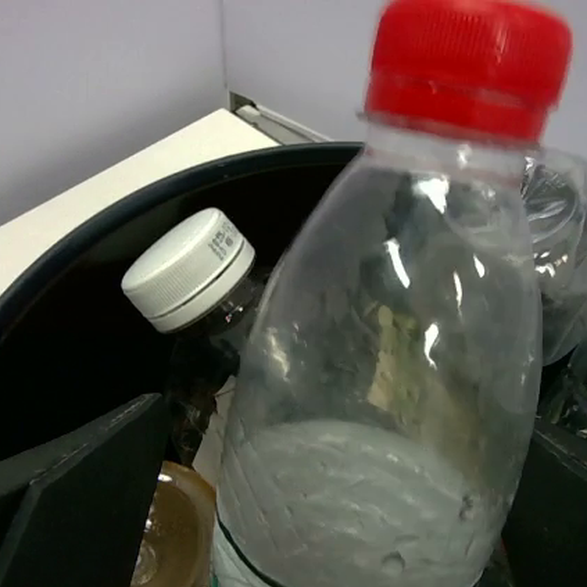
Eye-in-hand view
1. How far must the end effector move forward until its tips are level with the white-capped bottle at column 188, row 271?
2.8 centimeters
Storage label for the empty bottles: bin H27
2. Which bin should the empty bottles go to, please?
Bin H27
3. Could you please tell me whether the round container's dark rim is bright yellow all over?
No, the rim is black.
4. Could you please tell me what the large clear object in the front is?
It is a clear plastic bottle with a cap on it.
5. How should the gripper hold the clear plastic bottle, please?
Gently, so it isn't crushed.
